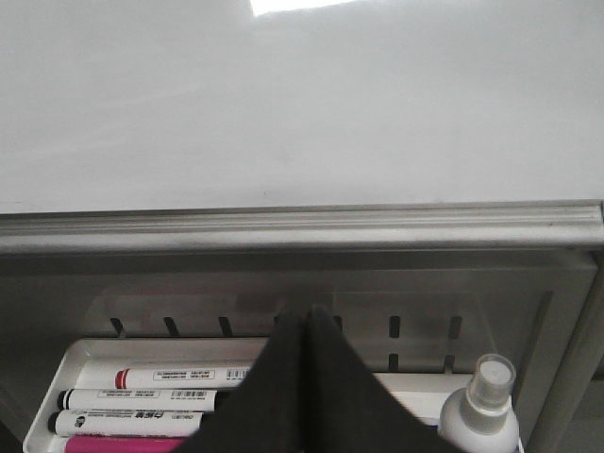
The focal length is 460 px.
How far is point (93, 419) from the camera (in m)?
0.308
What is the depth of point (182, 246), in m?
0.244
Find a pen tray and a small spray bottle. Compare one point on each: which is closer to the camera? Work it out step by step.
Pen tray: pixel (56, 387), depth ~ 32.6 cm
Small spray bottle: pixel (480, 411), depth ~ 25.7 cm
Compare the depths: 25.7 < 32.6
Answer: small spray bottle
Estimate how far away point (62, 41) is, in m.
0.239
